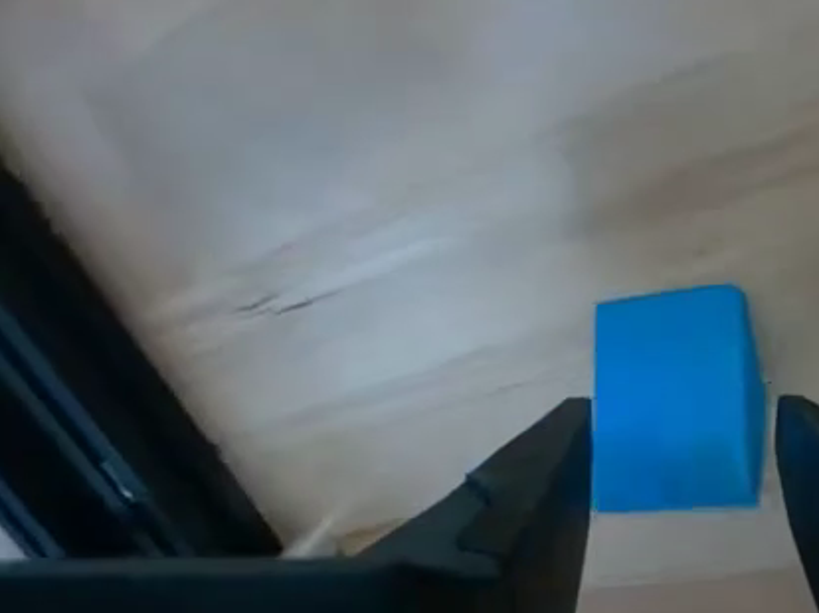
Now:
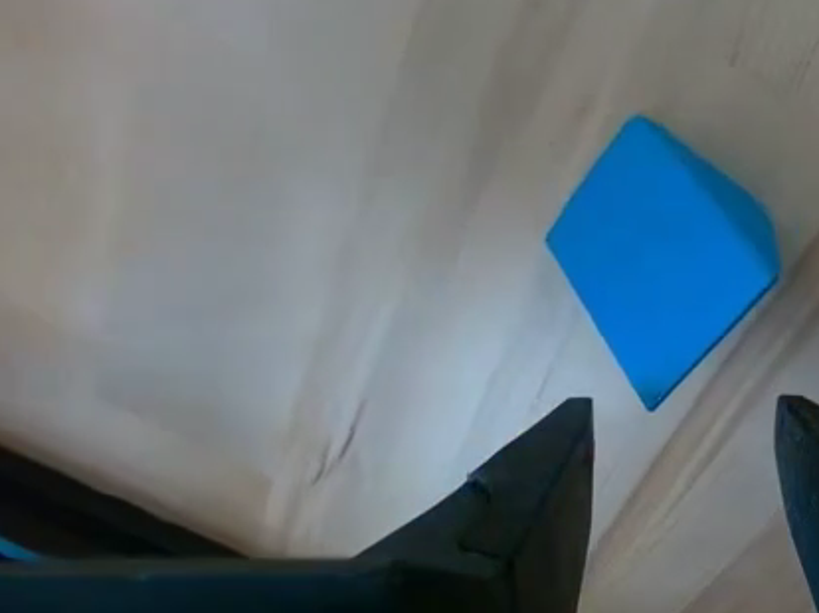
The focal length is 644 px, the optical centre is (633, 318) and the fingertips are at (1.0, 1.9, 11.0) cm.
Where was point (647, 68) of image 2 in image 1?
[775, 265]
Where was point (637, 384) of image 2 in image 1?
[601, 488]
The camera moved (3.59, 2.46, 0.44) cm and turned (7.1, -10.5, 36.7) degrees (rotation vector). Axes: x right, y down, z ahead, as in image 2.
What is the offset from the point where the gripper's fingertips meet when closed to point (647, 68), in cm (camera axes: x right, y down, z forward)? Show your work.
Same point in image 1: (775, 265)
Lens distortion: small
Corrected for the turn = (775, 265) rotated by (-7.1, 10.5, -36.7) degrees = (856, 224)
Disparity in x = 856 - 647 = 209 px
Pixels from centre = 856 - 633 = 223 px
Depth = (focal length * move right - pixels from centre * move ahead) / disparity = (644 * 3.59 - 223 * 0.44) / 209 = (2311.96 - 98.12) / 209 = 2213.84 / 209 = 10.6 cm
Right of the camera = (x - centre x) * depth / focal length = (647 - 633) * 10.6 / 644 = 0.2 cm
Down from the camera = (y - centre y) * depth / focal length = (68 - 318) * 10.6 / 644 = -4.1 cm
Offset = (right, down, depth) - fingertips = (0.2, -4.1, 10.6) - (1.0, 1.9, 11.0) = (-0.8, -6.0, -0.4) cm
Is that point where the fingertips would close? no
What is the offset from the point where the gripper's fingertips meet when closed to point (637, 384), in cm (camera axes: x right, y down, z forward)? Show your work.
Same point in image 1: (601, 488)
Lens distortion: small
Corrected for the turn = (601, 488) rotated by (-7.1, 10.5, -36.7) degrees = (854, 523)
Disparity in x = 854 - 637 = 217 px
Pixels from centre = 854 - 633 = 221 px
Depth = (focal length * move right - pixels from centre * move ahead) / disparity = (644 * 3.59 - 221 * 0.44) / 217 = (2311.96 - 97.24) / 217 = 2214.72 / 217 = 10.2 cm
Right of the camera = (x - centre x) * depth / focal length = (637 - 633) * 10.2 / 644 = 0.1 cm
Down from the camera = (y - centre y) * depth / focal length = (384 - 318) * 10.2 / 644 = 1.0 cm
Offset = (right, down, depth) - fingertips = (0.1, 1.0, 10.2) - (1.0, 1.9, 11.0) = (-0.9, -0.9, -0.8) cm
Is that point where the fingertips would close? maybe
